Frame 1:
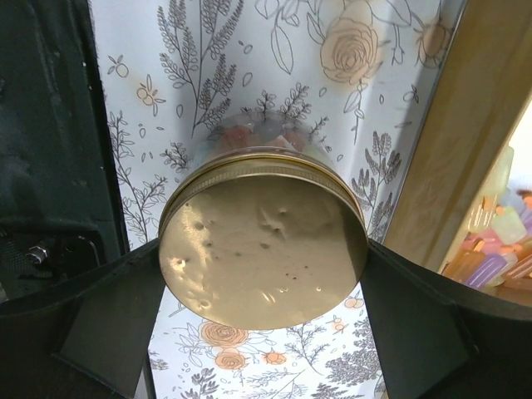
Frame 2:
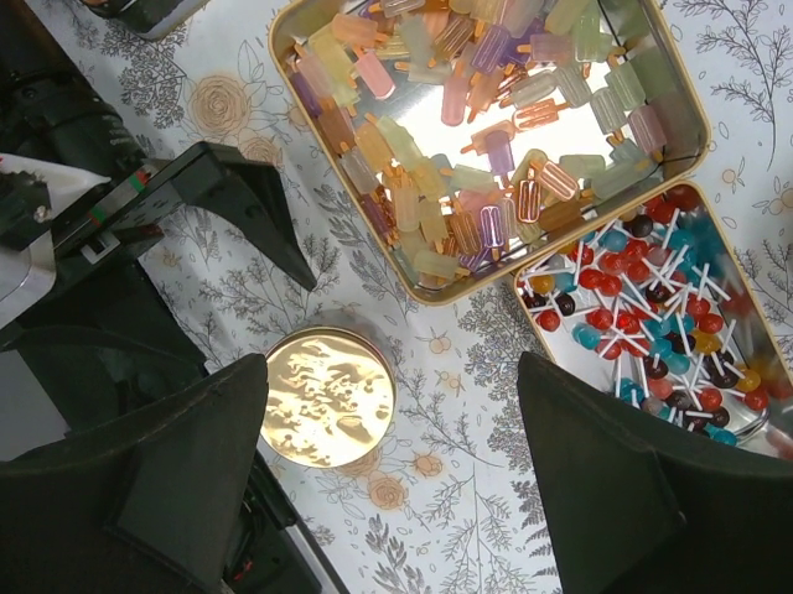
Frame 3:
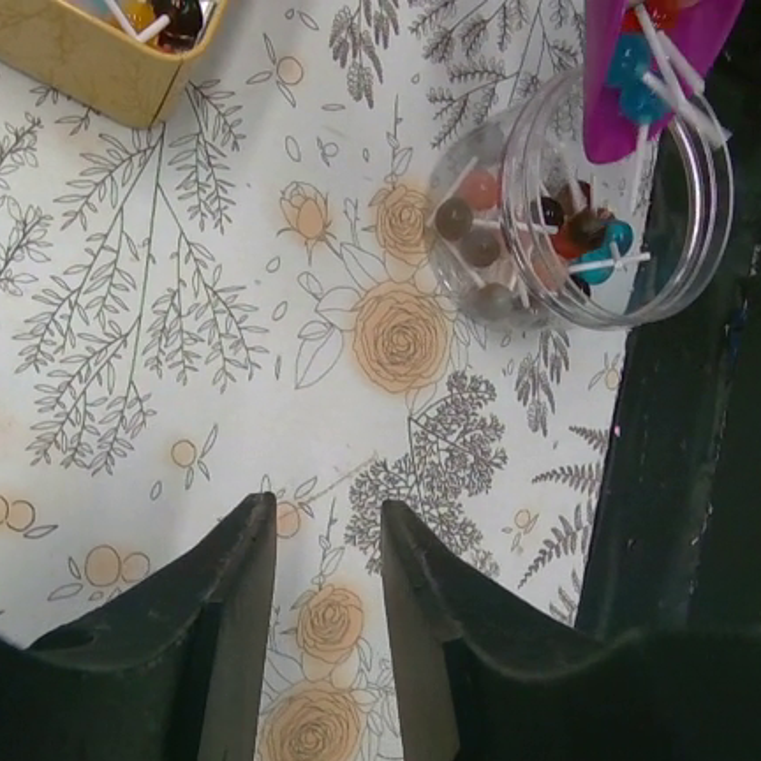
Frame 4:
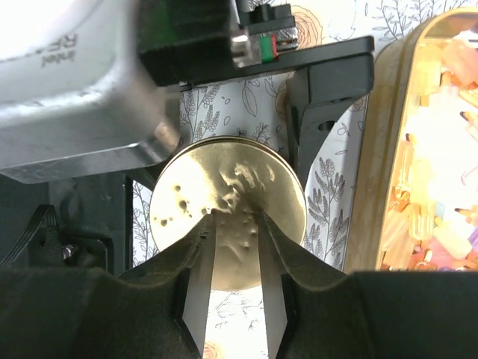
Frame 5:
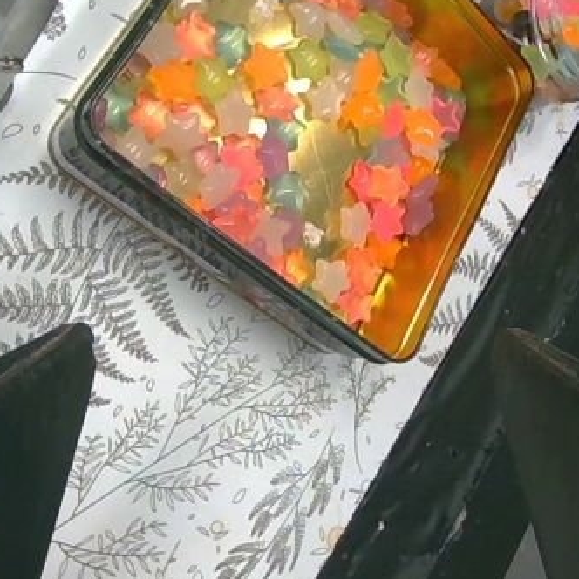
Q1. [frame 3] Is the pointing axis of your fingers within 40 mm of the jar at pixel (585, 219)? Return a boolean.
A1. false

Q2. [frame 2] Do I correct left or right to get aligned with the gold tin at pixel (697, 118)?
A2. right

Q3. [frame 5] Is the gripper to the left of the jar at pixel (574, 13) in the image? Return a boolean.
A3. true

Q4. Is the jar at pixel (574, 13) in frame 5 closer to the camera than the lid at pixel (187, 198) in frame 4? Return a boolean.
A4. false

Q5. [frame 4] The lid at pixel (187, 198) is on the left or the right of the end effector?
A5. left

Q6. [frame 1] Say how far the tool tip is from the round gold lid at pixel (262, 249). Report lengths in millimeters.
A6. about 27 mm

